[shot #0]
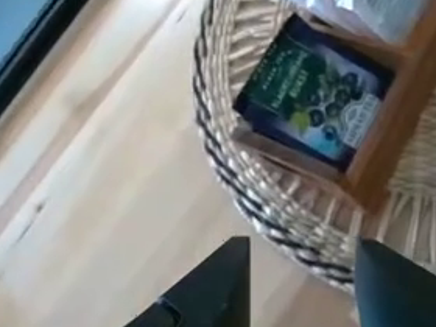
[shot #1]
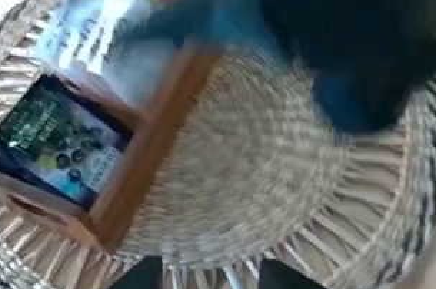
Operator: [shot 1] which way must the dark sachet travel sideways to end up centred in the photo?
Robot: right
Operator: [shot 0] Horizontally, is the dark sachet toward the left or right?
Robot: right
